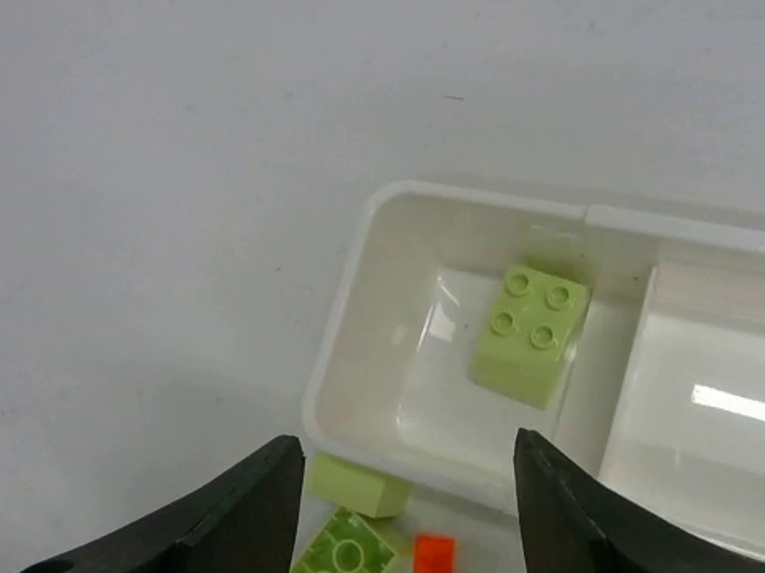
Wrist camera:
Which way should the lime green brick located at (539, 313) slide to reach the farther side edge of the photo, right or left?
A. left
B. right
A
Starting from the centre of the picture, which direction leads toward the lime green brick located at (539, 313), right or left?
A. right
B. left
A
